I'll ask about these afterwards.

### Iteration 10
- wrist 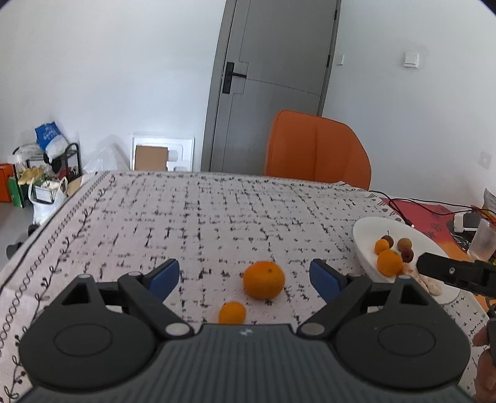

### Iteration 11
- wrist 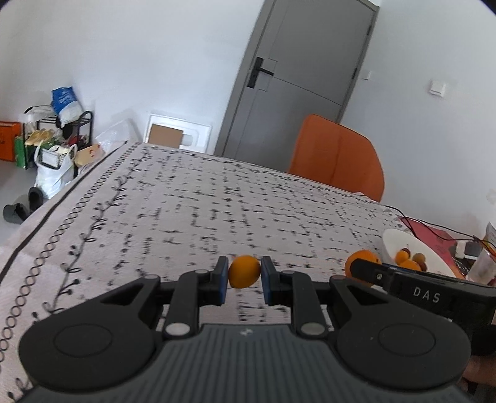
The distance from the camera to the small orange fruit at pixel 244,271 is 5 inches.
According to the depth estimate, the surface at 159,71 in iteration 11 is 52 inches from the camera.
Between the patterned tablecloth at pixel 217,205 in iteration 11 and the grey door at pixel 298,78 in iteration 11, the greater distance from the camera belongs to the grey door.
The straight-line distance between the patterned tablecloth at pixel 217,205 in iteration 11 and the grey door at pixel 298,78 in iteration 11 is 60 inches.
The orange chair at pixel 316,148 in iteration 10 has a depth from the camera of 32 inches.
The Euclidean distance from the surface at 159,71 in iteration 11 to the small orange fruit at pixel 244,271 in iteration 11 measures 65 inches.
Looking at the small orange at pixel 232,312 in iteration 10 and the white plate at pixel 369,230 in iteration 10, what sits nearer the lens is the small orange.
